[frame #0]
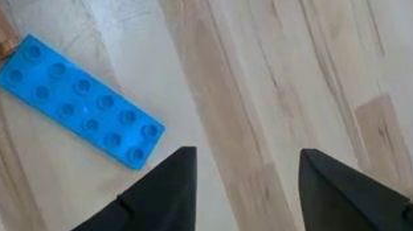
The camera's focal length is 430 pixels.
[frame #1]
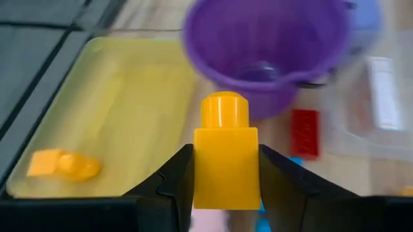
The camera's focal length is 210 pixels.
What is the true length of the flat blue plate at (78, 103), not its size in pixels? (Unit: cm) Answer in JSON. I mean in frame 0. {"result_cm": 10}
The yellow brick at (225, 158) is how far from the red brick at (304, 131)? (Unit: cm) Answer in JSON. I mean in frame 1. {"result_cm": 21}
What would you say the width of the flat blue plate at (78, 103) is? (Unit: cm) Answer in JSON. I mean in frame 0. {"result_cm": 3}
